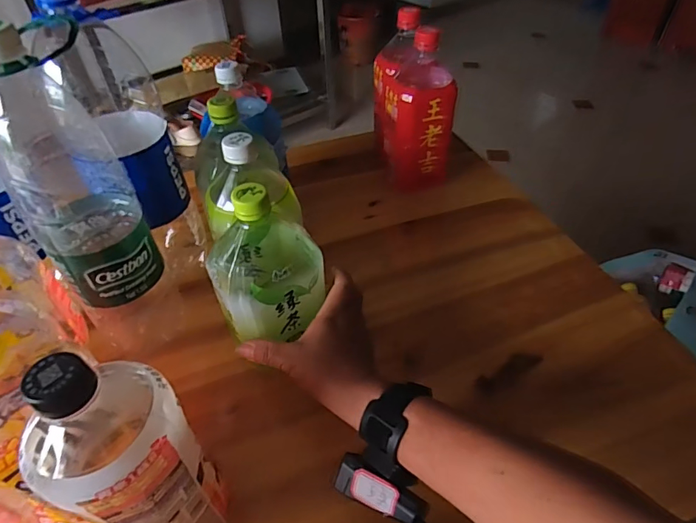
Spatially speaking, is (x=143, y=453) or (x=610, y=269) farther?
(x=610, y=269)

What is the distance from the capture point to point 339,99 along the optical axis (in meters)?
1.889

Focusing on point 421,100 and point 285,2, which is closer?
point 421,100

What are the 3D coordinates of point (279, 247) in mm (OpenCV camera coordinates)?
(-71, -15, 462)

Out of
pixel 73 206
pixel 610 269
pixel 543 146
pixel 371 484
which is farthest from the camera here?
pixel 543 146

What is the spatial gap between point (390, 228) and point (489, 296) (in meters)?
0.169

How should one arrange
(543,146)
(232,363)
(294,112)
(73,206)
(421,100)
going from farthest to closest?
(543,146)
(294,112)
(421,100)
(232,363)
(73,206)

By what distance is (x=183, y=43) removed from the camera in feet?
6.401

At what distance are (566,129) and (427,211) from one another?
75.40 inches

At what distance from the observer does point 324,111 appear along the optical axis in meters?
1.845

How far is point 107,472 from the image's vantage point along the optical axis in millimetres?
234

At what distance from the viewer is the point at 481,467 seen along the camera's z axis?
0.270m

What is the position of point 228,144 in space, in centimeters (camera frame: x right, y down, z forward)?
(-11.1, -10.8, 41.5)

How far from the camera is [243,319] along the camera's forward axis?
395 mm

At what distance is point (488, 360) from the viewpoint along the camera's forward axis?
0.469 meters

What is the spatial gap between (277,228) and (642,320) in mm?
404

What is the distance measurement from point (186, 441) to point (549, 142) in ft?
7.781

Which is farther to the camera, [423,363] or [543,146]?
[543,146]

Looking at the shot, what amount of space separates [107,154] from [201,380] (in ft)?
0.786

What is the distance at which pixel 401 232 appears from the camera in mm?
627

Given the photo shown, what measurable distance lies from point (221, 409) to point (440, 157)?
44.1 centimetres

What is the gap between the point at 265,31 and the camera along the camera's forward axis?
7.857ft

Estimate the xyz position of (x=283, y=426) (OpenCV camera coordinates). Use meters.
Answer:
(-0.063, 0.161, 0.437)
